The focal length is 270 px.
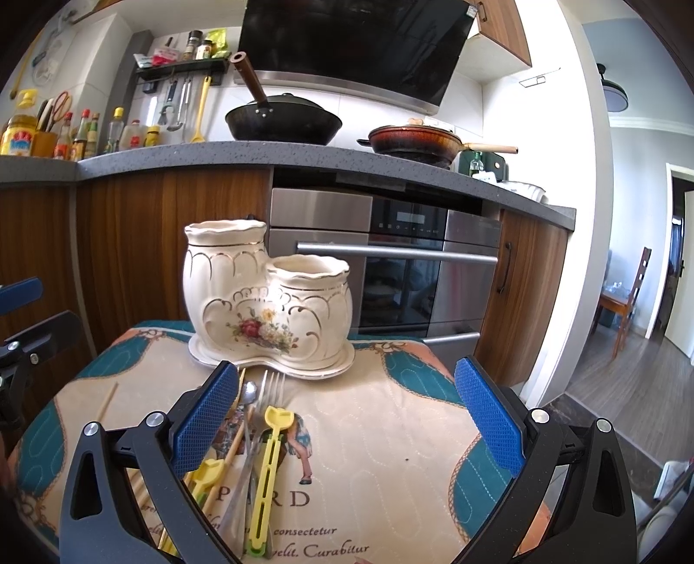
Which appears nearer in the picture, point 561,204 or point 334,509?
point 334,509

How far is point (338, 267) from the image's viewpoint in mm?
265

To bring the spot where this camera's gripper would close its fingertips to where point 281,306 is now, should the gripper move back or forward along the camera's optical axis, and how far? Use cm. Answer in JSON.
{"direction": "forward", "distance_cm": 9.5}

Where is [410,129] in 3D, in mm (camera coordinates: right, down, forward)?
(187, -466, 679)

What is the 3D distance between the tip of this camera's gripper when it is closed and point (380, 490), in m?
0.104

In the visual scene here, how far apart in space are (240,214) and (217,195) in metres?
0.061

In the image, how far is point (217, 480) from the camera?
5.06 inches

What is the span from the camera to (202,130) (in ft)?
2.640

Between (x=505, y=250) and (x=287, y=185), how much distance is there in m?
0.597

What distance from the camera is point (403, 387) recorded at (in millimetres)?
261

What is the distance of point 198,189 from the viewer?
41.7cm

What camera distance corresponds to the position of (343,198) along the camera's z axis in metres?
0.501

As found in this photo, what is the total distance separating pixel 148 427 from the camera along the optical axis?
5.6 cm

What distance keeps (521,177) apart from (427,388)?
1141mm

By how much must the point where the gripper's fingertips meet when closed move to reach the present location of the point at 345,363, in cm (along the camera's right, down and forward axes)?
(-0.3, 4.2, 13.6)

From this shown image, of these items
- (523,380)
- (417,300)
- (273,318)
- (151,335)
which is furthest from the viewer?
(523,380)

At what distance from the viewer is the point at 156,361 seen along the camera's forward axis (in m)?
0.240

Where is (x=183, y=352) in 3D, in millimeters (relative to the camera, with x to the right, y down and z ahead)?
(-195, 79, 268)

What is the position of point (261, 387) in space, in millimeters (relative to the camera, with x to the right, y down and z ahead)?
(-85, 99, 240)

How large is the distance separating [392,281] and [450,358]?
313 millimetres

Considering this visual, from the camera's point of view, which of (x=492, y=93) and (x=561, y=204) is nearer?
(x=561, y=204)

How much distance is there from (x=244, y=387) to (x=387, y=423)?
0.137 m

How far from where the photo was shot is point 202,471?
0.131 m

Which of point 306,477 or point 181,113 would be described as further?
point 181,113

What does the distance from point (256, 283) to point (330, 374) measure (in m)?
0.109

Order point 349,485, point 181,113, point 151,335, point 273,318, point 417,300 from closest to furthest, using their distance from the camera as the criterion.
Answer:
point 349,485
point 273,318
point 151,335
point 417,300
point 181,113

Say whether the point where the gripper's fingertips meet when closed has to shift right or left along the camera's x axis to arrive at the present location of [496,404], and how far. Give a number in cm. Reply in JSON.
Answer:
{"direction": "right", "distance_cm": 5.0}
